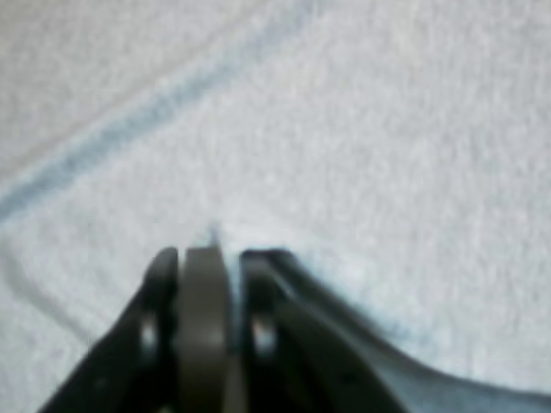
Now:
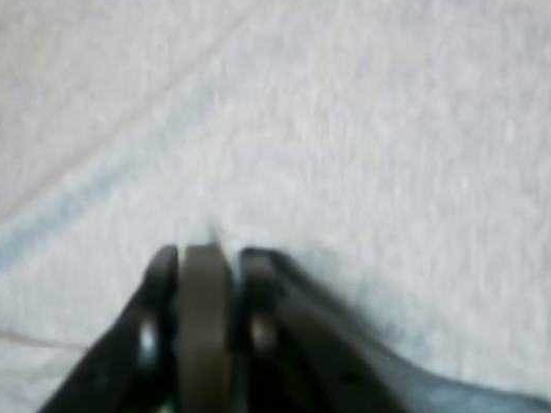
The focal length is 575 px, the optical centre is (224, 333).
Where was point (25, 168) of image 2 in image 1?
[111, 79]
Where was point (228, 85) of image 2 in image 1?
[325, 5]
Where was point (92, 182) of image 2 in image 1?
[181, 93]
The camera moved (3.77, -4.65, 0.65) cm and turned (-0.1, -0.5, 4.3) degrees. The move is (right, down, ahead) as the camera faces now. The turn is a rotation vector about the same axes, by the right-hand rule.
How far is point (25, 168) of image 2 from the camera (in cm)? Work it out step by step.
Match in image 1: (111, 79)
Lens distortion: small
Without the rotation = (111, 79) rotated by (0.1, 0.5, -4.3) degrees = (97, 87)
Shift in y = 87 − 168 = -81 px
Pixels from centre = 87 − 333 = -246 px
Depth = (focal length × move down − pixels from centre × move ahead) / shift = (575 × (-4.65) − (-246) × 0.65) / (-81) = (-2673.75 − (-159.9)) / (-81) = -2513.85 / (-81) = 31.0 cm
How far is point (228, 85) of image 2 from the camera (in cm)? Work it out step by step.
Match in image 1: (325, 5)
Lens distortion: small
Without the rotation = (325, 5) rotated by (0.1, 0.5, -4.3) degrees = (305, -4)
Shift in y = -4 − 85 = -89 px
Pixels from centre = -4 − 333 = -337 px
Depth = (focal length × move down − pixels from centre × move ahead) / shift = (575 × (-4.65) − (-337) × 0.65) / (-89) = (-2673.75 − (-219.05)) / (-89) = -2454.7 / (-89) = 27.6 cm
